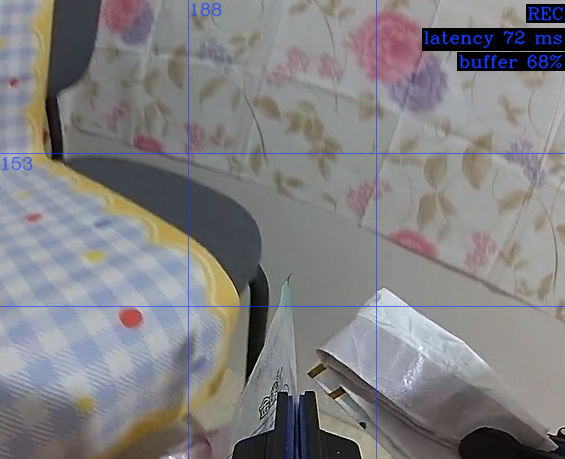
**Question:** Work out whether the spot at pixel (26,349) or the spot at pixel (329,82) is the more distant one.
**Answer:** the spot at pixel (329,82)

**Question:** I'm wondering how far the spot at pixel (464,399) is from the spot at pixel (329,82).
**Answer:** ~49.5 centimetres

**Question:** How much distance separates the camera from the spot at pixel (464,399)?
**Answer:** ~15.6 centimetres

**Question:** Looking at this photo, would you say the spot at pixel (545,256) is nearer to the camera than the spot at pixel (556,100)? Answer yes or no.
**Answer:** no

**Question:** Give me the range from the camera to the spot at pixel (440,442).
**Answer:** ~15.4 centimetres

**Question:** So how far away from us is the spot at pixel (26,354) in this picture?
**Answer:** ~17.7 centimetres

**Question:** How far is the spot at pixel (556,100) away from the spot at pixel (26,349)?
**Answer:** ~62.7 centimetres

